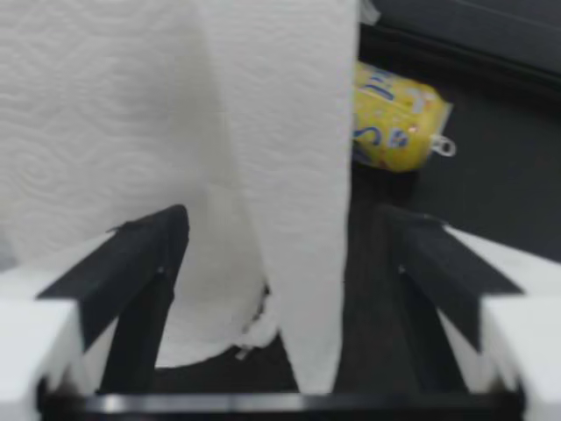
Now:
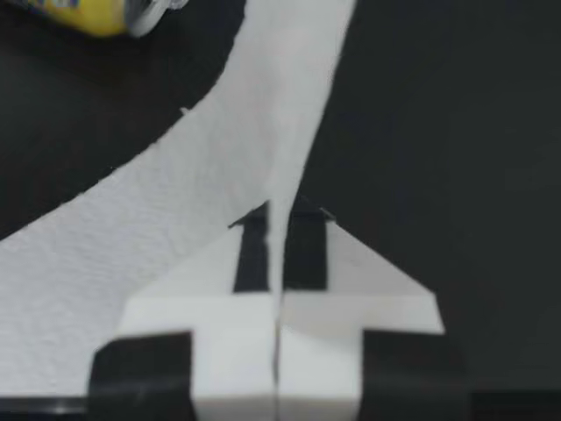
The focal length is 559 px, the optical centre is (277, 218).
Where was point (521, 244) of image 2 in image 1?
out of view
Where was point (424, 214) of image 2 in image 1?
out of view
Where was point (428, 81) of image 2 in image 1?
out of view
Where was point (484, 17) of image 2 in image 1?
out of view
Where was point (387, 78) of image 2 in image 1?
out of view
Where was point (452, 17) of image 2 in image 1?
out of view
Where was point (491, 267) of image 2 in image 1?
out of view
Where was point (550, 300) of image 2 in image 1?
out of view
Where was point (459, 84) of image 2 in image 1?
out of view
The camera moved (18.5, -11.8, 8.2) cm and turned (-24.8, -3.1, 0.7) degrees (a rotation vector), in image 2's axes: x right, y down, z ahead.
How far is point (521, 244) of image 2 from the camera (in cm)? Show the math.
Match in image 1: out of view, so can't triangulate
Depth by eye ≈ 24.7 cm
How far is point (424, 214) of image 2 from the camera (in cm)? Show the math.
Match in image 1: out of view, so can't triangulate
Depth by eye ≈ 25.0 cm
